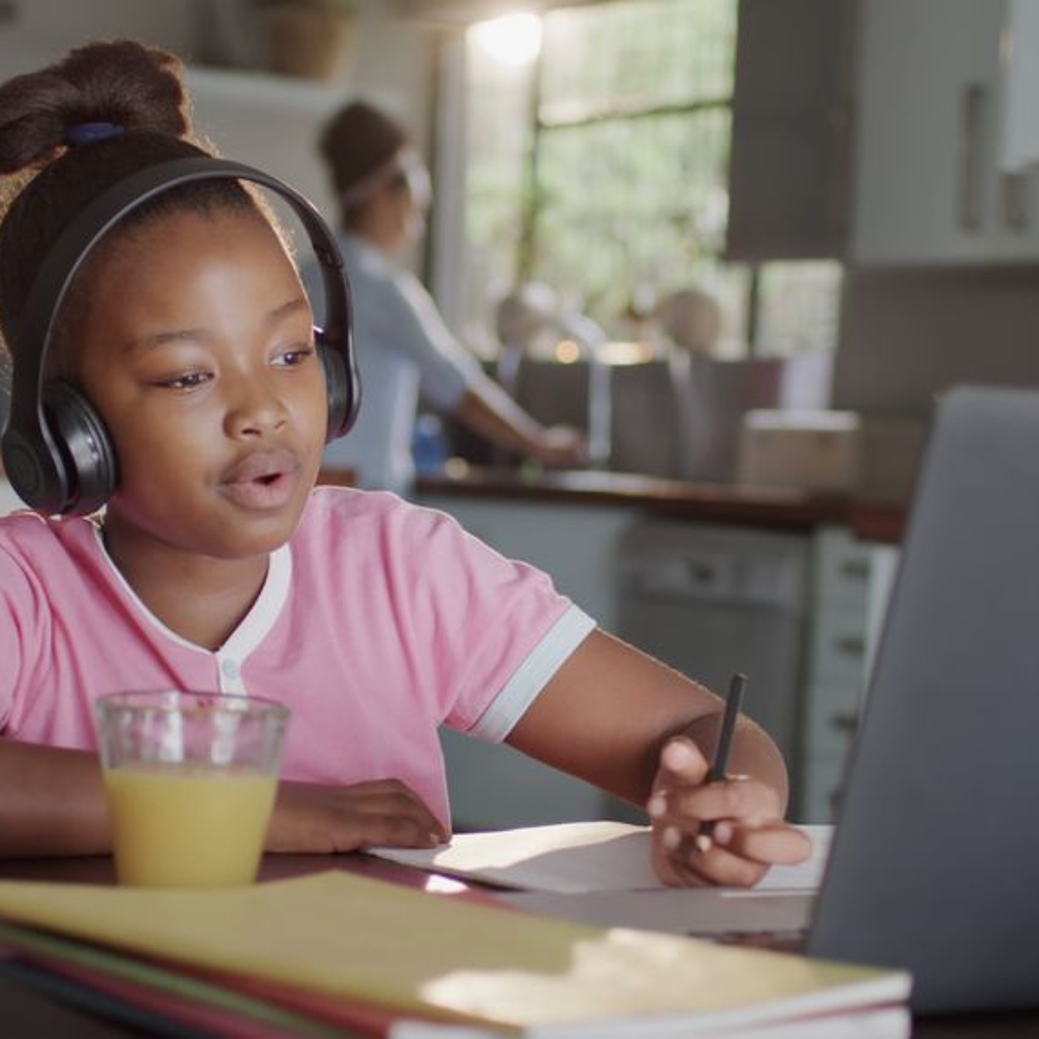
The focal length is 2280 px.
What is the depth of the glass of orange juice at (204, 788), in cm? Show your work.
Edges: (189, 691), (189, 888)
Real span ≈ 7.6 cm
Span in pixels = 888 − 691 = 197 px
Depth = focal length × real span ÷ span in pixels = 2280 × 7.6 ÷ 197 = 88.0 cm
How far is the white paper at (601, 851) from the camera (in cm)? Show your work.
Edges: (370, 854), (826, 854)
Real span ≈ 22.2 cm
Span in pixels = 826 − 370 = 456 px
Depth = focal length × real span ÷ span in pixels = 2280 × 22.2 ÷ 456 = 111.0 cm
